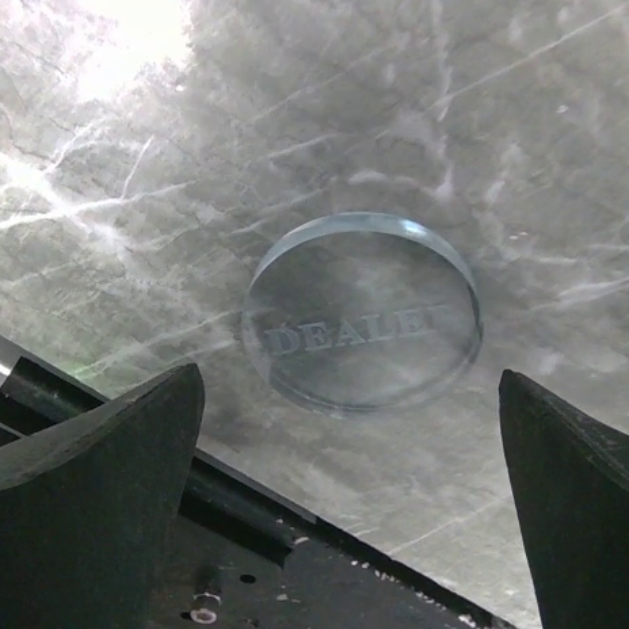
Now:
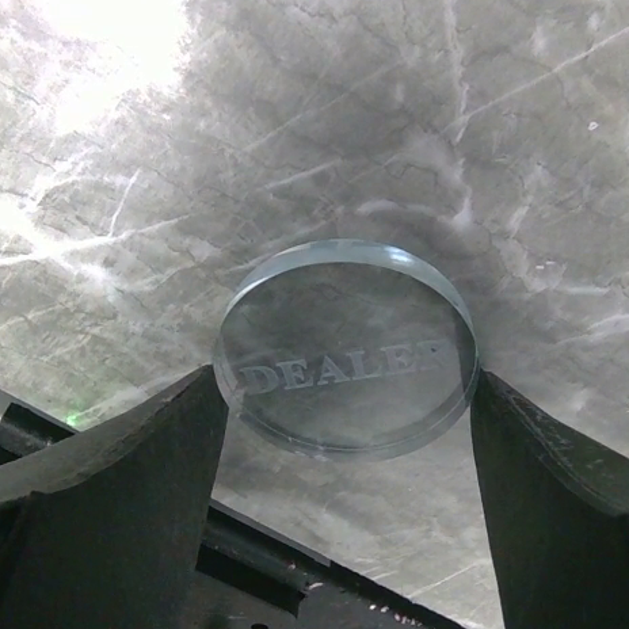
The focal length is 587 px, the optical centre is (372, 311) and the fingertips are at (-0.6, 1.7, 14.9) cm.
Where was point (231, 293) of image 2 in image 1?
[233, 255]
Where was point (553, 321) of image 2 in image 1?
[526, 289]
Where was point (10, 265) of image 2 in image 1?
[28, 222]
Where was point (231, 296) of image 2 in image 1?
[242, 258]
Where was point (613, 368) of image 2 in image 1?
[579, 334]
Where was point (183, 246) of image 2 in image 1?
[189, 209]
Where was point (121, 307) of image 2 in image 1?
[129, 265]
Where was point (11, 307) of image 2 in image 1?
[27, 263]
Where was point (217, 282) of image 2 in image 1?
[220, 244]
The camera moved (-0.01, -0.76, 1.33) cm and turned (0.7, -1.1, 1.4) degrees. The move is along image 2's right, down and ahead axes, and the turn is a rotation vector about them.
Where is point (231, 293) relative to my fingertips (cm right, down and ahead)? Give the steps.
In image 1: (233, 255)
Lens distortion: small
Without the rotation = (233, 255) rotated by (-0.7, 1.1, -1.4) degrees = (244, 266)
Disparity in y = 266 - 293 = -27 px
Pixels from centre = 266 - 311 = -45 px
Depth = (focal length · move down - pixels from centre · move ahead) / disparity = (587 · (-0.76) - (-45) · 1.33) / (-27) = (-446.12 - (-59.85)) / (-27) = -386.27 / (-27) = 14.3 cm
Right of the camera = (x - centre x) · depth / focal length = (231 - 372) · 14.3 / 587 = -3.4 cm
Down from the camera = (y - centre y) · depth / focal length = (293 - 311) · 14.3 / 587 = -0.4 cm
Offset = (right, down, depth) - fingertips = (-3.4, -0.4, 14.3) - (-0.6, 1.7, 14.9) = (-2.8, -2.1, -0.6) cm
Between the fingers? no
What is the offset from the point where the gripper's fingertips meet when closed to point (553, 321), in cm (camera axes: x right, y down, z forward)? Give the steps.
In image 1: (526, 289)
Lens distortion: small
Without the rotation = (526, 289) rotated by (-0.7, 1.1, -1.4) degrees = (538, 292)
Disparity in y = 292 - 321 = -29 px
Pixels from centre = 292 - 311 = -19 px
Depth = (focal length · move down - pixels from centre · move ahead) / disparity = (587 · (-0.76) - (-19) · 1.33) / (-29) = (-446.12 - (-25.27)) / (-29) = -420.85 / (-29) = 14.5 cm
Right of the camera = (x - centre x) · depth / focal length = (553 - 372) · 14.5 / 587 = 4.5 cm
Down from the camera = (y - centre y) · depth / focal length = (321 - 311) · 14.5 / 587 = 0.2 cm
Offset = (right, down, depth) - fingertips = (4.5, 0.2, 14.5) - (-0.6, 1.7, 14.9) = (5.1, -1.5, -0.4) cm
Between the fingers? no
